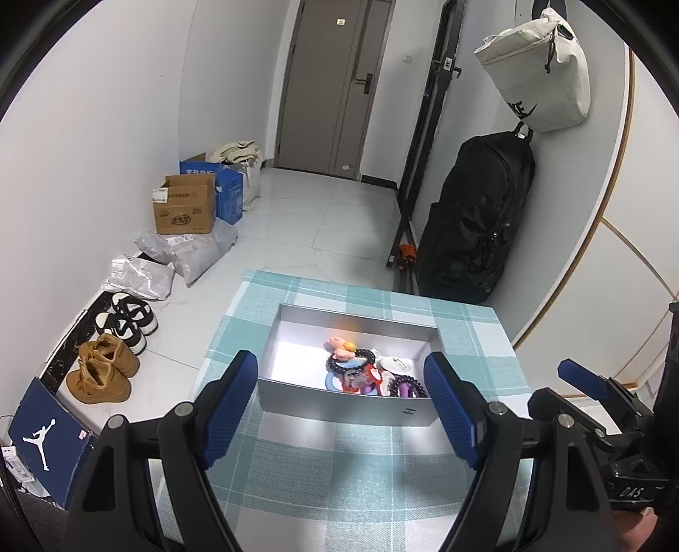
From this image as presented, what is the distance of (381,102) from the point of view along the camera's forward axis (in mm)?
1884

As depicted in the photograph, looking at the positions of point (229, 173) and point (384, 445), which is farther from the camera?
point (229, 173)

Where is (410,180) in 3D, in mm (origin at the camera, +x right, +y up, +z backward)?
(600, 912, -1994)

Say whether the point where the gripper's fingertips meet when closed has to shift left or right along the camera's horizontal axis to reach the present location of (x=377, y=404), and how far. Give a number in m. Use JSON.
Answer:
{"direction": "right", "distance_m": 0.035}

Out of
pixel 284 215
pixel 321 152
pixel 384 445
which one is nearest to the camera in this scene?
pixel 384 445

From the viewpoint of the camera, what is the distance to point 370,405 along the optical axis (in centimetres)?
21.3

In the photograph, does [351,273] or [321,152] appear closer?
[351,273]

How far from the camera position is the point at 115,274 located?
0.723 metres

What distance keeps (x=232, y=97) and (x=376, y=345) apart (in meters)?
1.792

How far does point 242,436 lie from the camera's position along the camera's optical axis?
0.679 feet

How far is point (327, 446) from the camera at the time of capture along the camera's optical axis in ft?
0.711

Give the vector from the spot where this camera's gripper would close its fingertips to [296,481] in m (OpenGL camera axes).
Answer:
(-0.038, -0.135, -0.053)

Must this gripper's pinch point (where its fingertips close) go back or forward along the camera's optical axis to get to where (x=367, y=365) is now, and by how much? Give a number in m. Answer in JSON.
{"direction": "forward", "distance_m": 0.125}

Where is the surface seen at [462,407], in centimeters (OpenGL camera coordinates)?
(4.1, -3.9, -7.3)

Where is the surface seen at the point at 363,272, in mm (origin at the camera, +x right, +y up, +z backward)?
(113, 79, -1213)

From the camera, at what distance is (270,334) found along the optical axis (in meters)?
0.241

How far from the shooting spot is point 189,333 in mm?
769

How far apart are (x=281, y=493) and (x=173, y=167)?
1.339 meters

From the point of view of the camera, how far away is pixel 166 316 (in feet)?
2.597

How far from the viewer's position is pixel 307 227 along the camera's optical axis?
1460 mm

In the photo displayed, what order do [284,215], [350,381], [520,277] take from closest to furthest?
[350,381] < [520,277] < [284,215]

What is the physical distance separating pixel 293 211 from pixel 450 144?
103.4 cm

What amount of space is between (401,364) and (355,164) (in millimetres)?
2377

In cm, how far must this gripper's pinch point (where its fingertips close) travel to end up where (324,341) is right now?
17.5

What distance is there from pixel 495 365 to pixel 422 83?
2437mm

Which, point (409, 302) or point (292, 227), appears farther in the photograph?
point (292, 227)

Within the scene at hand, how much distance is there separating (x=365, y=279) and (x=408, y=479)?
1001 millimetres
